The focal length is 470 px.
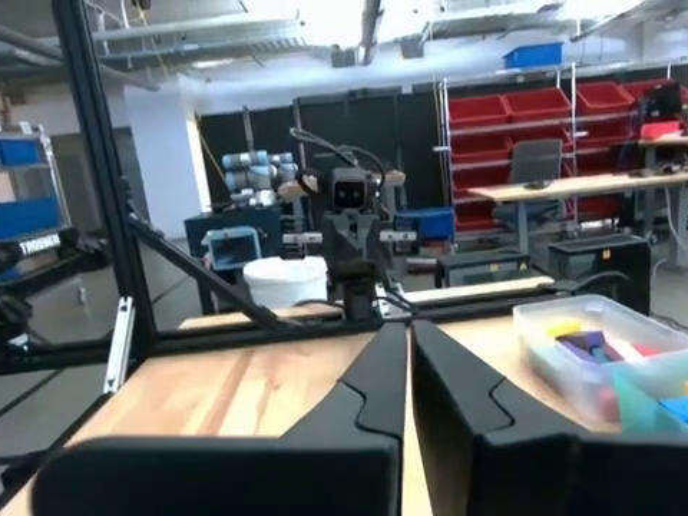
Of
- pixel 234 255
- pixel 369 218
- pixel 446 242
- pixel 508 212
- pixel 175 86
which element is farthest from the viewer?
pixel 175 86

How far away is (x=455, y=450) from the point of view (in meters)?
0.068

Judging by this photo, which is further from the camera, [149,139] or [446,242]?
[149,139]

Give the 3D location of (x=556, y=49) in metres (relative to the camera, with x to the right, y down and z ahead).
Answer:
(2.095, -2.051, 4.484)

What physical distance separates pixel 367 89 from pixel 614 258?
2925mm

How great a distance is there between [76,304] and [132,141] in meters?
1.788

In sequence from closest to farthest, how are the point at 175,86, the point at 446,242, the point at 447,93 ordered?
1. the point at 446,242
2. the point at 447,93
3. the point at 175,86

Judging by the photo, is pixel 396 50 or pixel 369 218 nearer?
pixel 369 218

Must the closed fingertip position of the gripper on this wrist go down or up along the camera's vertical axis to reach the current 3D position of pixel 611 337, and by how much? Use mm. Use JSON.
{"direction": "down", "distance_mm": 81}

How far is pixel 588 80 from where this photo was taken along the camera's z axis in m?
4.417

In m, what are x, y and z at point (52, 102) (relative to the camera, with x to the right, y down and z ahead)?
(-2.929, -1.564, 4.760)

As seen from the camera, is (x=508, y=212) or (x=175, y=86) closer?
(x=508, y=212)

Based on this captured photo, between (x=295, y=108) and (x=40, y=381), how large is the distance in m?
3.089

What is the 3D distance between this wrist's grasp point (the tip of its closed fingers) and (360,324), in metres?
0.661

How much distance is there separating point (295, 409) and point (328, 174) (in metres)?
0.303

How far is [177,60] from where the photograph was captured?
4827 mm

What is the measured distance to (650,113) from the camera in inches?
152.71

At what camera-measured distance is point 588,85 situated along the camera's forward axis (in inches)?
167.19

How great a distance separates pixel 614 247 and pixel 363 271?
218.0 centimetres

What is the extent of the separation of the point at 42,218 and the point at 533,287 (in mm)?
4164

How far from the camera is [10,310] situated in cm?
79.3

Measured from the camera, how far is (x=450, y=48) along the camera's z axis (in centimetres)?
485.8

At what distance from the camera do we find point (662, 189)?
3.758m

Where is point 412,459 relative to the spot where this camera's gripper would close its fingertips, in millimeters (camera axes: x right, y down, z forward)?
(50, 171, 326)

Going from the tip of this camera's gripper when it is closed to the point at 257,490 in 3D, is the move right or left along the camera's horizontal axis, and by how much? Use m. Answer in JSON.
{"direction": "left", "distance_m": 0.022}

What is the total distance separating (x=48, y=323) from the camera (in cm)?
370.4

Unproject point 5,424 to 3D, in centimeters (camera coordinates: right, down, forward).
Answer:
(-180.6, 89.1, 252.1)
